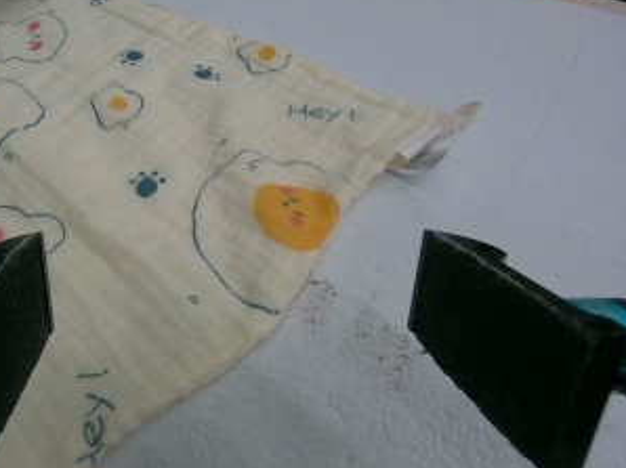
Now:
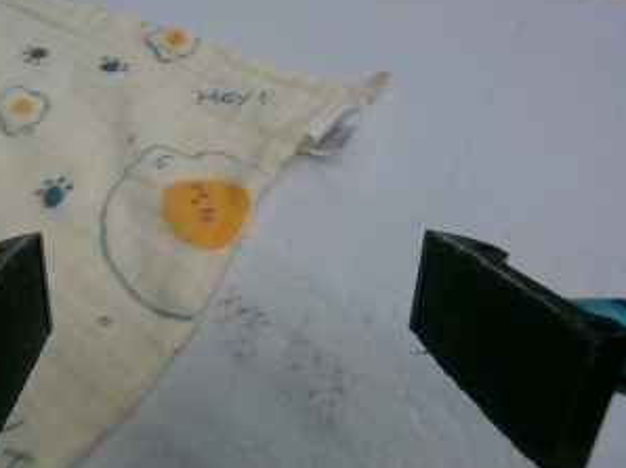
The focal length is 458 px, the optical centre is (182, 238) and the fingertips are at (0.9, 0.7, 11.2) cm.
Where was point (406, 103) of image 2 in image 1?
[494, 133]
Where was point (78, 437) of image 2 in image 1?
[157, 395]
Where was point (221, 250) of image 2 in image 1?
[310, 253]
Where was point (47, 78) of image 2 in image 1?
[142, 79]
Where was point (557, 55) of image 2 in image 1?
out of view
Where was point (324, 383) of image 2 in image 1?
[392, 350]
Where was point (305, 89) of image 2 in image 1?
[395, 111]
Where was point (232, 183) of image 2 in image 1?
[321, 192]
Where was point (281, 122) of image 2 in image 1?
[371, 141]
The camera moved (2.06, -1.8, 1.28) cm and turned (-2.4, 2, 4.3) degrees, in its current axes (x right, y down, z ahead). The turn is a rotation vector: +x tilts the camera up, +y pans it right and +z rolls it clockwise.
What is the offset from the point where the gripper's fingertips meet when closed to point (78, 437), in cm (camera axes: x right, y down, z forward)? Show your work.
Match in image 1: (157, 395)
Lens distortion: small
With the camera's turn undone = (157, 395) rotated by (2.4, -2, -4.3) degrees = (152, 376)
Disparity in x = 152 - 78 = 74 px
Pixels from centre = 152 - 182 = -30 px
Depth = (focal length × move right - pixels from centre × move ahead) / disparity = (458 × 2.06 - (-30) × 1.28) / 74 = (943.48 - (-38.4)) / 74 = 981.88 / 74 = 13.3 cm
Right of the camera = (x - centre x) × depth / focal length = (78 - 182) × 13.3 / 458 = -3.0 cm
Down from the camera = (y - centre y) × depth / focal length = (437 - 238) × 13.3 / 458 = 5.8 cm
Offset = (right, down, depth) - fingertips = (-3.0, 5.8, 13.3) - (0.9, 0.7, 11.2) = (-3.9, 5.1, 2.1) cm
Between the fingers? no
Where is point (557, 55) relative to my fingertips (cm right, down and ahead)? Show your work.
Match in image 1: out of view, so can't triangulate
Estimated depth ≈ 22.5 cm
Right of the camera ≈ 18.6 cm
Down from the camera ≈ -9.1 cm
Offset = (right, down, depth) - fingertips = (18.6, -9.1, 22.5) - (0.9, 0.7, 11.2) = (17.7, -9.8, 11.3) cm
Between the fingers? no
